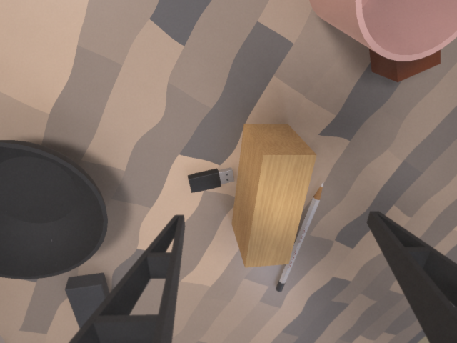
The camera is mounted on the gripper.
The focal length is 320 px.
Forward distance along the approach axis, fingertips to the block @ x=270, y=193 in m? Format: JSON Answer: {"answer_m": 0.086}
Advance the TCP 0.05 m along its approach direction: would it remain short of the bowl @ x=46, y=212? Format: JSON Answer: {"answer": true}
Shift the hand to face the pencil: how much over and up or down in m? Format: JSON Use signs: + is right and up. Answer: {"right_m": 0.057, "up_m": -0.143}
For a student exercise: find the displacement, in the gripper frame, from the fingertips to the block @ x=86, y=294. Give it in m. Format: JSON Use signs: + is right and up and forward. Answer: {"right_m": -0.148, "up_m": -0.167, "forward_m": 0.099}
